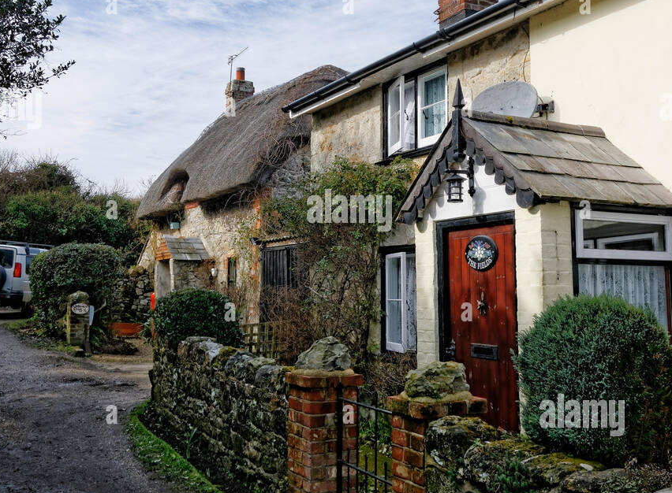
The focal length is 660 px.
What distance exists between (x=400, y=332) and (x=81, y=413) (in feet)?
14.1

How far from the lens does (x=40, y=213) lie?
22.1 m

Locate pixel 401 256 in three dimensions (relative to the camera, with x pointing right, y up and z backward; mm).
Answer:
(909, -136, -9085)

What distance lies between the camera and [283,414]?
17.7ft

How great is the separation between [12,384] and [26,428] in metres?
2.65

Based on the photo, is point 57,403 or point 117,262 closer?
point 57,403

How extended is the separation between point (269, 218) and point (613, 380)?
29.1ft

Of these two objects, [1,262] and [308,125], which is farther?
[1,262]

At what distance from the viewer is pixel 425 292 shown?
7492 millimetres

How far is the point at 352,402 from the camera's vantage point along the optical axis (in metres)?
4.89

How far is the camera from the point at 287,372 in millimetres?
5207

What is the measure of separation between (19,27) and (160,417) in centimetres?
553

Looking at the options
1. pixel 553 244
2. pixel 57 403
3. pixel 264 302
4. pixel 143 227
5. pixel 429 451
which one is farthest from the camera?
pixel 143 227

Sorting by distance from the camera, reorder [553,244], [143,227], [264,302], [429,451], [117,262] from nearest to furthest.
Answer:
[429,451], [553,244], [264,302], [117,262], [143,227]

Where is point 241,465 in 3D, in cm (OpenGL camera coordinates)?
(-87, -202, -612)

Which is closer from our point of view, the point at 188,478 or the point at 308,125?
the point at 188,478

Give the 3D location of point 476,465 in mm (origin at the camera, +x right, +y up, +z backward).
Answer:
(732, -1141, -3420)

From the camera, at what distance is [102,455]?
22.6 ft

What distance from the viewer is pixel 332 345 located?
5.10 meters

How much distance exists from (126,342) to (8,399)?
5371 mm

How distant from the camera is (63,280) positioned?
14.8 metres

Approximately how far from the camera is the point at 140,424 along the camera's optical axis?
26.7 feet

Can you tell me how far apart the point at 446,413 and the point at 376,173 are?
19.0 feet
